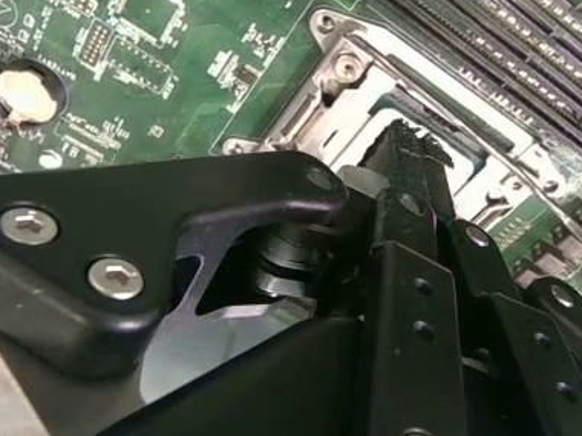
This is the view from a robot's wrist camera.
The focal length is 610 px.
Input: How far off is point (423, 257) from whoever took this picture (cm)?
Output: I'd estimate 9.7 cm.
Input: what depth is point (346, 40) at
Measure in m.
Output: That's 0.177 m.
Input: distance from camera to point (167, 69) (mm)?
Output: Somewhere near 199 mm.
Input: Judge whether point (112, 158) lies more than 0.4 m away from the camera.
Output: no
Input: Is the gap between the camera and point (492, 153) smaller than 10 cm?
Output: no
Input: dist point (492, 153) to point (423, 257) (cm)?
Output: It's about 10.7 cm.
